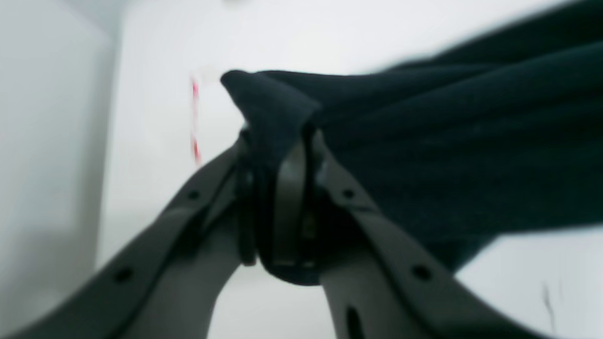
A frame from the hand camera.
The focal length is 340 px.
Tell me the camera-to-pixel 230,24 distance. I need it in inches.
Around 19.0 in

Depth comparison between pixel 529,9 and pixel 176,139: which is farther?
Pixel 176,139

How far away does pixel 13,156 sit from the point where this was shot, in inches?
Around 18.0 in

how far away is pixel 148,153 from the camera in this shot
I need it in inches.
Around 18.5 in

